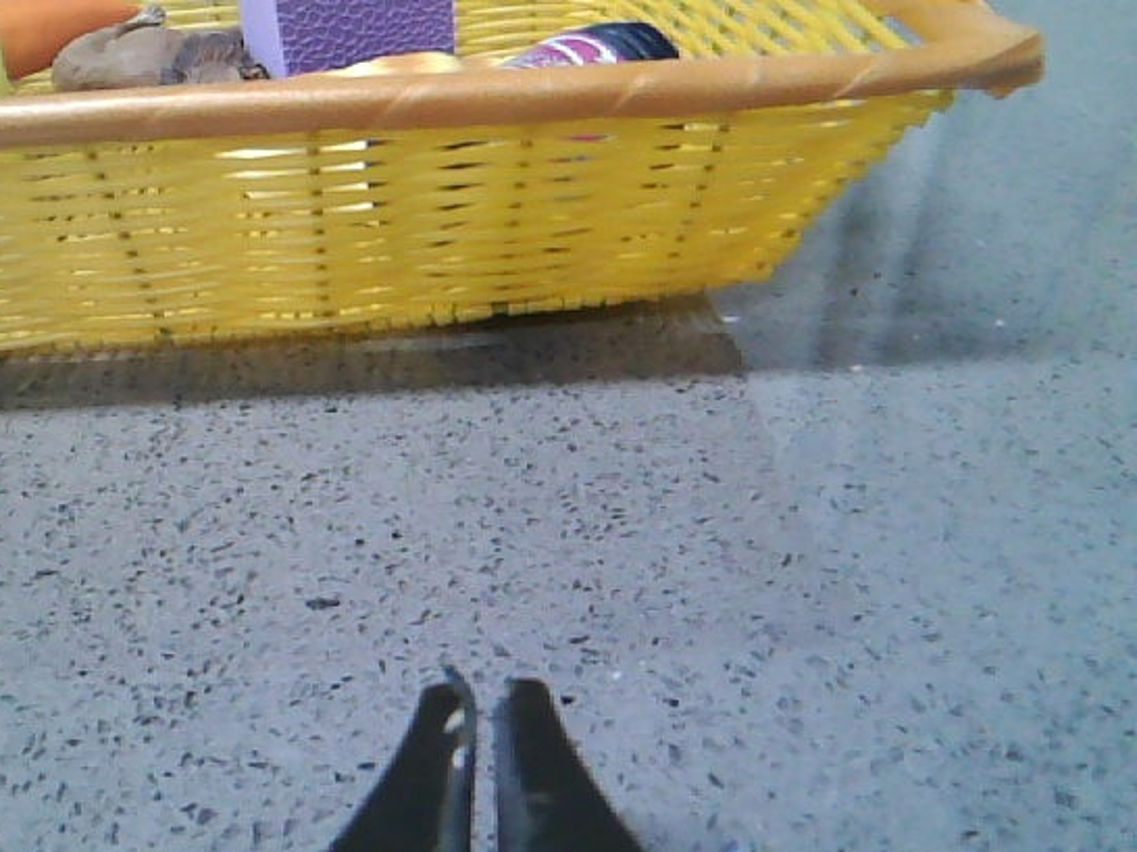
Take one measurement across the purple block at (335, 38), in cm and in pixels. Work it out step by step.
Physical span ≈ 7.1 cm
Edge pixels: (246, 38), (455, 38)
Span in the image = 455 - 246 = 209 px
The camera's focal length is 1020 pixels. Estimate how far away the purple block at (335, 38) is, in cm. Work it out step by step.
Depth = focal length · physical span / span in the image = 1020 · 7.1 / 209 = 34.7 cm
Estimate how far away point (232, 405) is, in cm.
24.5
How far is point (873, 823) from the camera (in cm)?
15.5
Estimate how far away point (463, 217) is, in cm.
21.9
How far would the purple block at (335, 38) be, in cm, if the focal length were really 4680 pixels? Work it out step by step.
Depth = focal length · physical span / span in the image = 4680 · 7.1 / 209 = 159.0 cm
